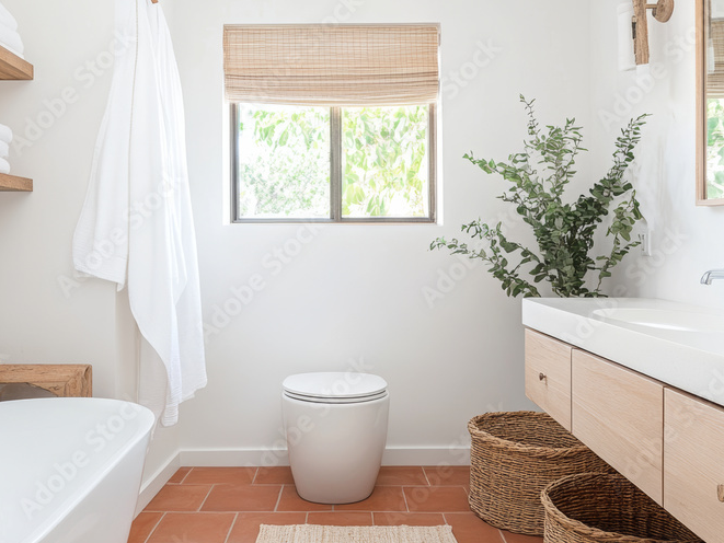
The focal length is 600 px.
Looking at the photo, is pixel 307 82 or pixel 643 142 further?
pixel 307 82

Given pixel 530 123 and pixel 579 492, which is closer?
pixel 579 492

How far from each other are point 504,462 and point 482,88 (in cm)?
170

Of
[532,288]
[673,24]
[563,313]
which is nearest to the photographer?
[563,313]

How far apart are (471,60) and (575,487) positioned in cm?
193

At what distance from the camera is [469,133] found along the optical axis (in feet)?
9.34

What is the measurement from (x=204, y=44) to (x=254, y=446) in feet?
6.37

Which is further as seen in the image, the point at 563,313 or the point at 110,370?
the point at 110,370

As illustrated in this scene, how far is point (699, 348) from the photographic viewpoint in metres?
1.05

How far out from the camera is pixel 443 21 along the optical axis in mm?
2851

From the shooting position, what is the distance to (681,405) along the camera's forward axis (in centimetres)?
109

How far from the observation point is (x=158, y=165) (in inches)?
85.9

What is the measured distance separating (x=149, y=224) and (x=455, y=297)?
1.44 metres

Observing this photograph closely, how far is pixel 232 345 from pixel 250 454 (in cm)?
54

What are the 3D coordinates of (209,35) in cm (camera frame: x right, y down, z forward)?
(-72, -112, 284)

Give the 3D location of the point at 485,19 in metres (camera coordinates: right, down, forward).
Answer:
(0.59, -1.20, 2.84)

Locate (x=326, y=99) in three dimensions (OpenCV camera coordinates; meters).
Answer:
(-0.17, -0.83, 2.88)

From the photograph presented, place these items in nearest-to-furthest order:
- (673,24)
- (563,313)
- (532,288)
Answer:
1. (563,313)
2. (673,24)
3. (532,288)

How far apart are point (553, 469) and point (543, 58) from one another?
6.12 ft

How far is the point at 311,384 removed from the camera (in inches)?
97.5

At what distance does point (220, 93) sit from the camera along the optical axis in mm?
2858

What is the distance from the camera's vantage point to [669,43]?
2.11 meters

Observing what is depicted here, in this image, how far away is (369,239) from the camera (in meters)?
2.86
